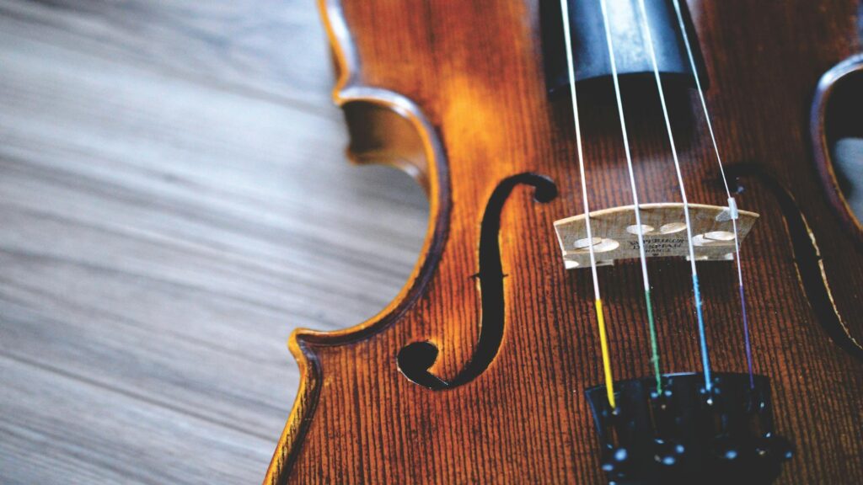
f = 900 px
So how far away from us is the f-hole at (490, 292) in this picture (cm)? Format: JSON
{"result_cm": 20.2}
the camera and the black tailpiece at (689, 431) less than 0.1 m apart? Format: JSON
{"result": false}
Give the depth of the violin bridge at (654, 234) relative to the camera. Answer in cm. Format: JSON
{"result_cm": 19.4}
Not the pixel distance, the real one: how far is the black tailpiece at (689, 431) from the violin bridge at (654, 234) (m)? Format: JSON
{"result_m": 0.044}
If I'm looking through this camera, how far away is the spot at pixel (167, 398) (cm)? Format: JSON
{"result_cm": 25.6}
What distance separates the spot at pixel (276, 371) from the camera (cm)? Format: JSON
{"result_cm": 25.8}
